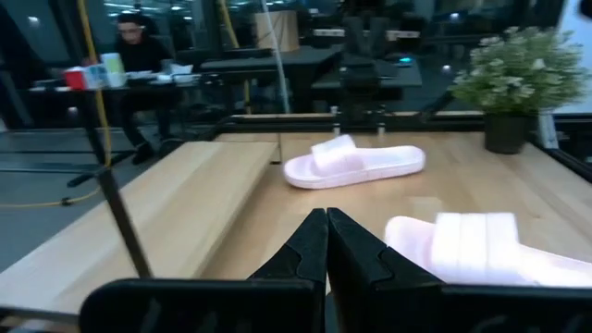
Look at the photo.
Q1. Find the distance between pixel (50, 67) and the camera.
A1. approximately 3544 millimetres

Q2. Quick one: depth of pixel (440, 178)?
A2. approximately 522 millimetres

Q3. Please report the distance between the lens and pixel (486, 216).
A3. approximately 309 millimetres

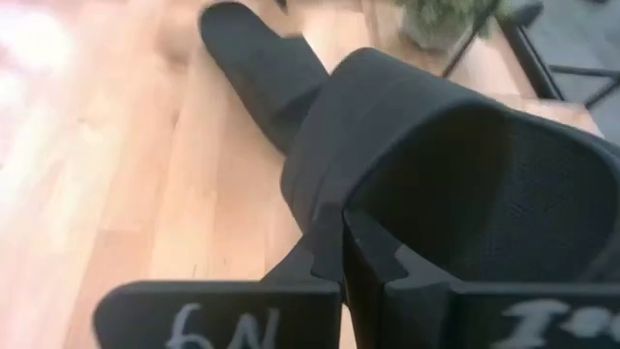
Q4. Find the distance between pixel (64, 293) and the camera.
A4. approximately 236 millimetres

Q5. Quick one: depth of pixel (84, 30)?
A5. approximately 368 millimetres

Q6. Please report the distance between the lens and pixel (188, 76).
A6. approximately 358 millimetres

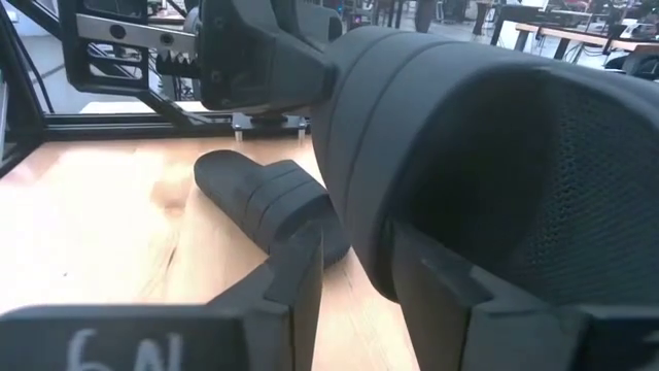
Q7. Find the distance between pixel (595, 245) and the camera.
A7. approximately 93 millimetres

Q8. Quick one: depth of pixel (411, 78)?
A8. approximately 104 millimetres

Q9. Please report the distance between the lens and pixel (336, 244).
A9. approximately 324 millimetres

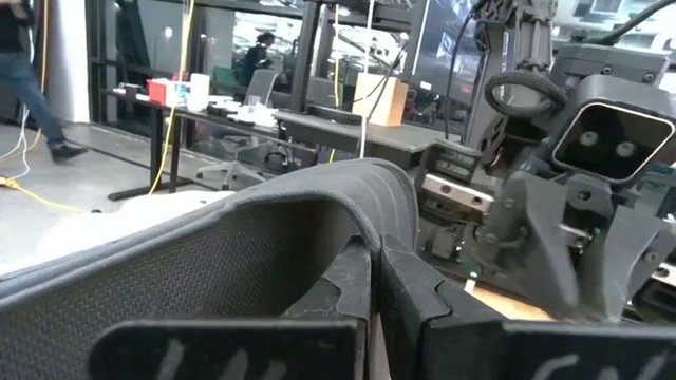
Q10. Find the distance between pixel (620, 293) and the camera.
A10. approximately 145 millimetres

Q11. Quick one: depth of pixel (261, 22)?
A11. approximately 3418 millimetres

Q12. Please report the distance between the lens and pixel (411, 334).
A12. approximately 66 millimetres

